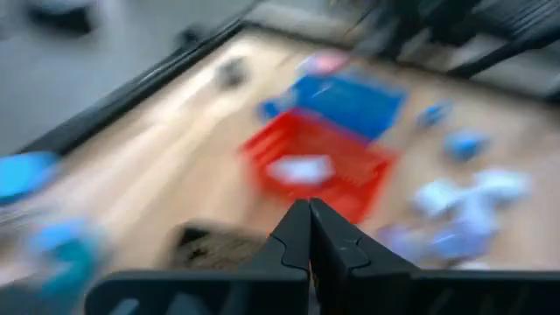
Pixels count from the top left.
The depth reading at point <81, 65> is 2.056 meters.
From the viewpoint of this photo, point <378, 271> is 0.056 meters away.
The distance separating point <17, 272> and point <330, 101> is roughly 0.394 meters.
